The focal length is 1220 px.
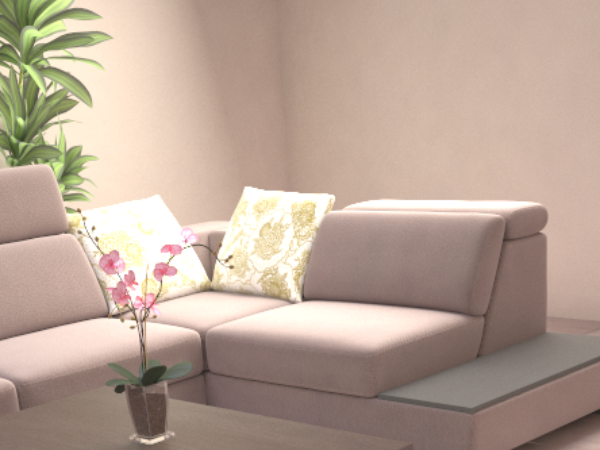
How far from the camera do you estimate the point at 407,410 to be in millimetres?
3770

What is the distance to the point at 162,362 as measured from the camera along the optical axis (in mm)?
4226

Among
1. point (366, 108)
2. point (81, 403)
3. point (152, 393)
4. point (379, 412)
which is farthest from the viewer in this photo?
point (366, 108)

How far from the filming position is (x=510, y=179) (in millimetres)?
6038

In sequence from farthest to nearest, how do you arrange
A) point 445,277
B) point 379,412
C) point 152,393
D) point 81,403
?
1. point 445,277
2. point 379,412
3. point 81,403
4. point 152,393

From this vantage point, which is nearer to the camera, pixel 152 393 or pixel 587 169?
pixel 152 393

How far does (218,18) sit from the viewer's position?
261 inches

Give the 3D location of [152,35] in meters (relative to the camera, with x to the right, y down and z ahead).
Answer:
(-0.72, -0.88, 6.32)

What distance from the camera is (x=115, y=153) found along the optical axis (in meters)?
6.15

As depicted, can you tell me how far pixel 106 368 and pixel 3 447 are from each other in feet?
3.05

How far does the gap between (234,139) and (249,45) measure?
0.48m

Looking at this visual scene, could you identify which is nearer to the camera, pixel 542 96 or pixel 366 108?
pixel 542 96

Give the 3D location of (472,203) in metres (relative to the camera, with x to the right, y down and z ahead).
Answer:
(0.62, -0.07, 4.58)

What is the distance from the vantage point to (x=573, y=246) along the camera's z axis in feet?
19.2

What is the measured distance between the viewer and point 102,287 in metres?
4.75

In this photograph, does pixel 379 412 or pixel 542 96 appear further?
pixel 542 96

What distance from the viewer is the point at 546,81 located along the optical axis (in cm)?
585

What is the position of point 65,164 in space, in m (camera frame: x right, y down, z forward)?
(-0.97, -0.24, 5.24)

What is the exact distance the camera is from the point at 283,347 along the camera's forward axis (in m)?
4.09

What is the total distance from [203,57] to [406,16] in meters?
1.03

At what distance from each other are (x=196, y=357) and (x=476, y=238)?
3.43 ft

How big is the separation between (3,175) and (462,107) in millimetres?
2438

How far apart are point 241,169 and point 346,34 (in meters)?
0.86
